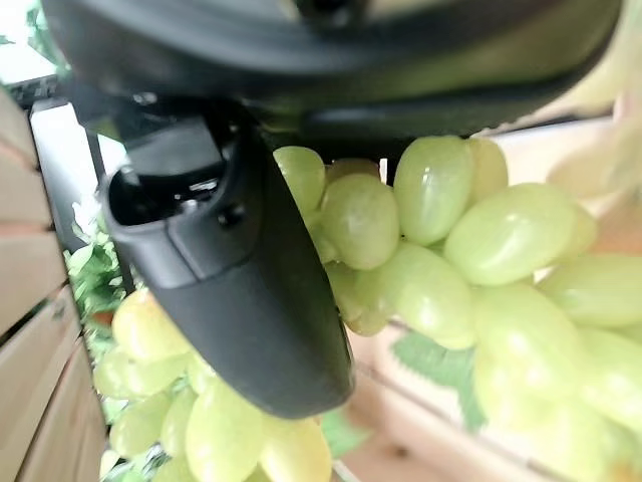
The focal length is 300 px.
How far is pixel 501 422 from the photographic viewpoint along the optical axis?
0.282 ft

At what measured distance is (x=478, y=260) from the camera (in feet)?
0.265

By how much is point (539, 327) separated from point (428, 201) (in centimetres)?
4.4

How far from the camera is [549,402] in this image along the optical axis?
0.081 metres

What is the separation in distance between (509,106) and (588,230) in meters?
0.048

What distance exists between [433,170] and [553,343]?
55mm

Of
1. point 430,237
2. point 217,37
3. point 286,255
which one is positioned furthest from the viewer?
point 430,237

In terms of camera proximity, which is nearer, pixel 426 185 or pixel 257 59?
pixel 257 59

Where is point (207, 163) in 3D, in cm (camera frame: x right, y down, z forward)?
(-2.0, -1.6, 5.4)

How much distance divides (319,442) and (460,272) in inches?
2.58

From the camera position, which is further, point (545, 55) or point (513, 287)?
point (513, 287)

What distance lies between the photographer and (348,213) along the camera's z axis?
0.082 m

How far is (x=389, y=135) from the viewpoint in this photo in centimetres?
7.1

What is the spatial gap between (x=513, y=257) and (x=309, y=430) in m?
0.074

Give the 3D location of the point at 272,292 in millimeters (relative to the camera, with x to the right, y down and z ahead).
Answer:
(-10, 9, 63)

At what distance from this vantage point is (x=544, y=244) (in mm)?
74

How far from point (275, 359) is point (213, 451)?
37mm

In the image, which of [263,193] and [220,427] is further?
[220,427]

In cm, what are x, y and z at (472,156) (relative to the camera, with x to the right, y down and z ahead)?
(4.2, -2.6, 8.3)

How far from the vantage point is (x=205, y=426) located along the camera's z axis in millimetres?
86

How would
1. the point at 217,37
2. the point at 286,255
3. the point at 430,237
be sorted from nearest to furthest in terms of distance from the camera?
the point at 217,37 < the point at 286,255 < the point at 430,237

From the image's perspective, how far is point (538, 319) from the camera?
0.261ft

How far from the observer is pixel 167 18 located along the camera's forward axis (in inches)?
1.54
